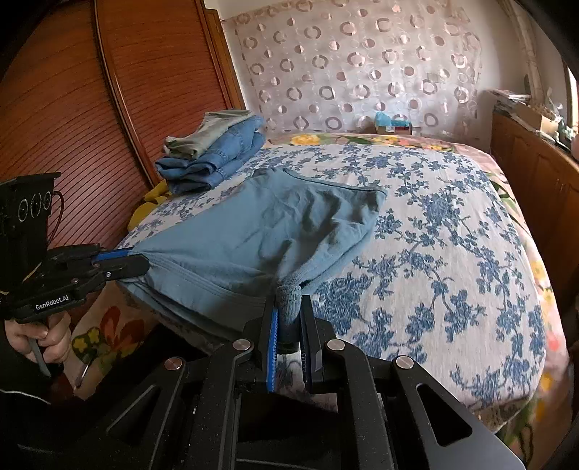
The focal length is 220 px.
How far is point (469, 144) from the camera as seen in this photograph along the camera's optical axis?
1.345 metres

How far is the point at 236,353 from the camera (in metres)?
0.074

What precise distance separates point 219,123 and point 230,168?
0.435ft

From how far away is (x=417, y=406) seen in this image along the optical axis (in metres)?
0.046

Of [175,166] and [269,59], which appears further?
[269,59]

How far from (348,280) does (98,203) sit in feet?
2.797

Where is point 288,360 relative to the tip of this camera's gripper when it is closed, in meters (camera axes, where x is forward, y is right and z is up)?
(0.042, 0.001, -0.054)

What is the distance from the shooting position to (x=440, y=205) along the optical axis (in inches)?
10.22

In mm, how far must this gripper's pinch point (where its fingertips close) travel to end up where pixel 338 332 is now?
74

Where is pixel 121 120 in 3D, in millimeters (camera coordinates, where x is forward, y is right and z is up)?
(599, -639, 499)

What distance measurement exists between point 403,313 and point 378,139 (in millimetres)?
1285

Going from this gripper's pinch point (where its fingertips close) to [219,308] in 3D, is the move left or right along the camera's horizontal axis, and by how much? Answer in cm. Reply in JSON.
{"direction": "left", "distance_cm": 4.7}

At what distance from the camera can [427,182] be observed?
1.003ft

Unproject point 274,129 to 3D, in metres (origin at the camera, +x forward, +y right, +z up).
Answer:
(2.073, -0.114, 1.214)

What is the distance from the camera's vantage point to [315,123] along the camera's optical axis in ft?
6.217

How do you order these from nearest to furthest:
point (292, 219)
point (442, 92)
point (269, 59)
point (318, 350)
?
point (318, 350)
point (292, 219)
point (442, 92)
point (269, 59)

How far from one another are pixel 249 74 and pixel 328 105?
819 mm

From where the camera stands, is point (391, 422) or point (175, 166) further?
point (175, 166)

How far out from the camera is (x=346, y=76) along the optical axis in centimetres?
145.8

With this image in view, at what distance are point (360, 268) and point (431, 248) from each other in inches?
3.46

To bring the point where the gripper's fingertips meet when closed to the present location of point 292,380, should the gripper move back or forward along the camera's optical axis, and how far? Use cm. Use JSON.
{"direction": "forward", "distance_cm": 3.1}

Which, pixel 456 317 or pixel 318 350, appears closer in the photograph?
pixel 318 350

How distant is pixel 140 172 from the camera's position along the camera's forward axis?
0.749m

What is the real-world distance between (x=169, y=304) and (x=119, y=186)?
2.665 feet

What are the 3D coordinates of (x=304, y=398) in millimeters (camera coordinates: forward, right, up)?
(149, 14, -115)

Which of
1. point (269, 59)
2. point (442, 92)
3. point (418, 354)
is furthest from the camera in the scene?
point (269, 59)

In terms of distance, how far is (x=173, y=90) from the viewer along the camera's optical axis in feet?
2.462
